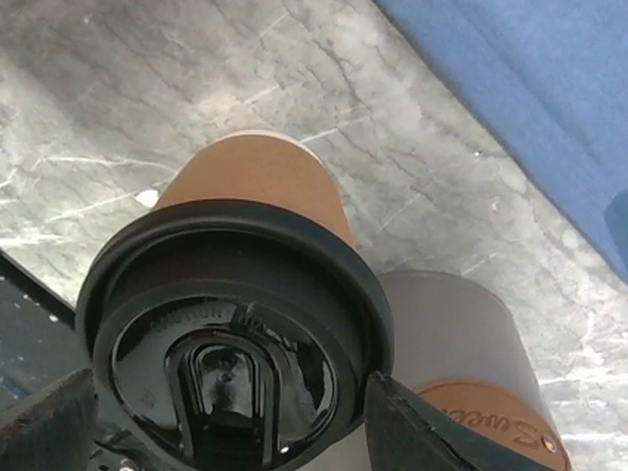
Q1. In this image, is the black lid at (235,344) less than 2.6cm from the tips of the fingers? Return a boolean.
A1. True

